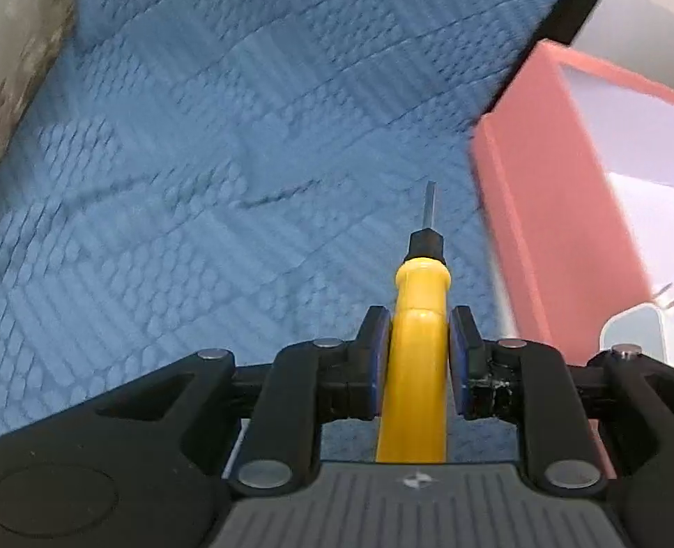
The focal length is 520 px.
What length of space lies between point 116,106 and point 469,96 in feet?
0.92

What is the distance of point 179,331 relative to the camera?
0.951ft

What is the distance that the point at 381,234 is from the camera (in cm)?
36.4

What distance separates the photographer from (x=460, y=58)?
0.38m

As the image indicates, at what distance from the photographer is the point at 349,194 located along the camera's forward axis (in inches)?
14.77

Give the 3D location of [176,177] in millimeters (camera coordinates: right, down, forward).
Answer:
(-109, -62, 338)

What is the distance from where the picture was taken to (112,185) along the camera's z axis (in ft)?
1.04

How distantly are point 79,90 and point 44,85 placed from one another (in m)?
0.03

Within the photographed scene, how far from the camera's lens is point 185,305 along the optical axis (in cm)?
29.9

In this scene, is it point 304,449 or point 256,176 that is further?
point 256,176

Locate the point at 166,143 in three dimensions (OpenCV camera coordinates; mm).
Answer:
(-122, -87, 347)

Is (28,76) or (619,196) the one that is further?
(619,196)

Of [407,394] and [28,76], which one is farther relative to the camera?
[28,76]

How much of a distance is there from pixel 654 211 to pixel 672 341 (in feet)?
1.29

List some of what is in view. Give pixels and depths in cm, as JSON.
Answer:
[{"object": "yellow-handled screwdriver", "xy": [418, 311], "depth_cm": 15.4}, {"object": "blue quilted cushion", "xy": [254, 53], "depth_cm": 37.6}]

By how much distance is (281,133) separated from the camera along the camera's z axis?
38.3cm

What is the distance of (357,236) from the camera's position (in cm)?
36.0

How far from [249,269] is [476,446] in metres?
0.18
